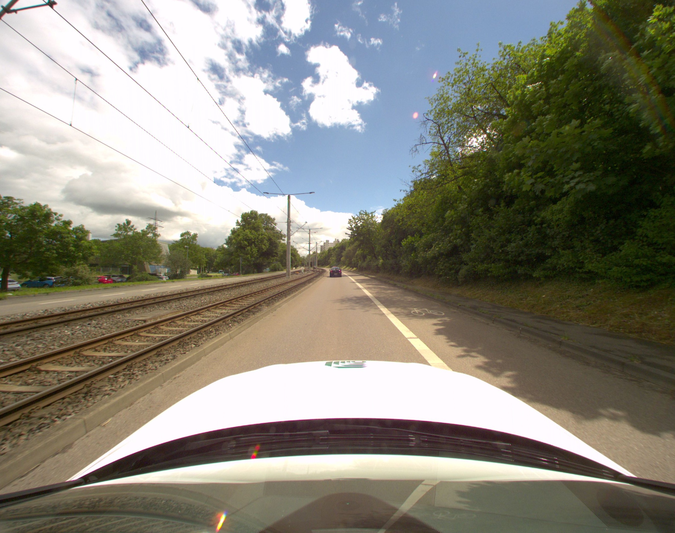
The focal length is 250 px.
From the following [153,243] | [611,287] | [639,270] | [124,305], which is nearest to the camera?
[639,270]

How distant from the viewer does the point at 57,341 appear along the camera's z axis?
5.15 m

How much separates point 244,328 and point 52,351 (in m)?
3.32

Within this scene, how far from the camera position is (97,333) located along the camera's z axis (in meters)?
5.92

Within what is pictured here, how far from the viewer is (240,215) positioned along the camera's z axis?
50.9 meters

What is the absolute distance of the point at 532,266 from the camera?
897 centimetres

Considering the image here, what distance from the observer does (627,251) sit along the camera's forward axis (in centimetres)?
563

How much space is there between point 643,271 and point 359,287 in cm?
1385

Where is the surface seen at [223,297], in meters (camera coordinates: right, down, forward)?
(-5.91, 1.59, 12.59)

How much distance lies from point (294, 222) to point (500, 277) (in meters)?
26.5

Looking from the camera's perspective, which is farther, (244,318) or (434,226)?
(434,226)

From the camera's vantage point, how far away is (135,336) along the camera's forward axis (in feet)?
19.4

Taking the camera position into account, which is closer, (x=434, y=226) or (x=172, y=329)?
(x=172, y=329)

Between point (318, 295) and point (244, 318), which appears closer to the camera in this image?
point (244, 318)

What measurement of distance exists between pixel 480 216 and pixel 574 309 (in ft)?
19.7

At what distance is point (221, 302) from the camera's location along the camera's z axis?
1039 cm

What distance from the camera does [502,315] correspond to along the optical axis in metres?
6.75

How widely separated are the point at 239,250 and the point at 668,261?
5140cm

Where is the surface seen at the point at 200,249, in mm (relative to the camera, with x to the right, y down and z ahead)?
(-36086, -3977, 64203)

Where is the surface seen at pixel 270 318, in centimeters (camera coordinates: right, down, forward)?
(-214, 159, 754)

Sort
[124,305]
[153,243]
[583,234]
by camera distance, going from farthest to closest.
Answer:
[153,243]
[124,305]
[583,234]

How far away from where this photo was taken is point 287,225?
106 feet

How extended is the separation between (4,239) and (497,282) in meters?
32.1
